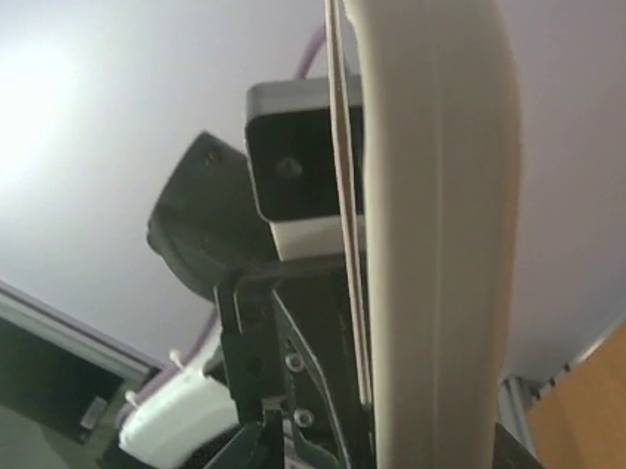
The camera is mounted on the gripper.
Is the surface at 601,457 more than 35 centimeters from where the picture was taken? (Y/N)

Y

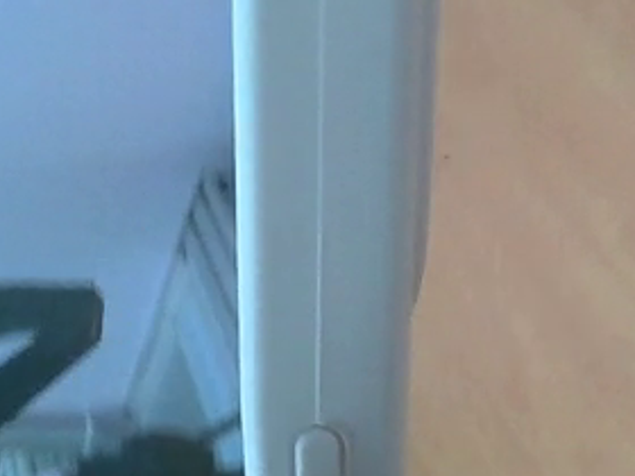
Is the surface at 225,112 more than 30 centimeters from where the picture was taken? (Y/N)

Y

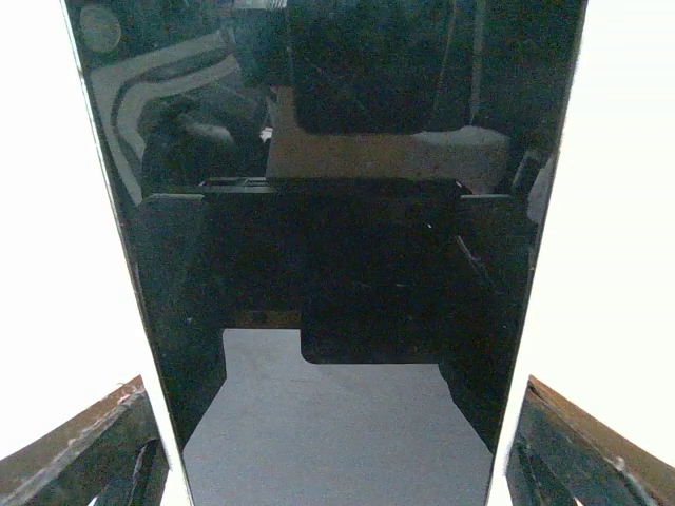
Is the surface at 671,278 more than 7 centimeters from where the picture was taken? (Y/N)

Y

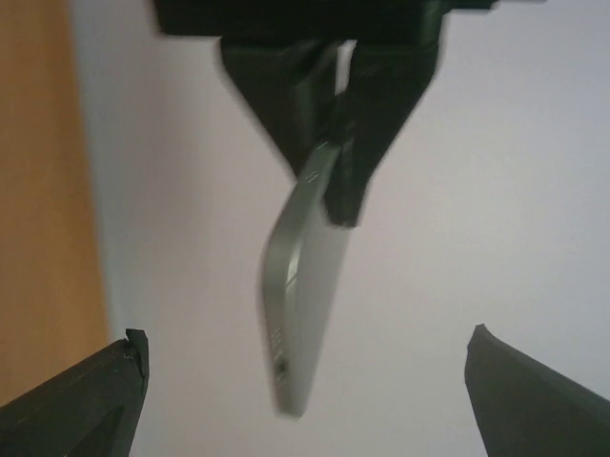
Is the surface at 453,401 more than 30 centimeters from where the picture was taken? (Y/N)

Y

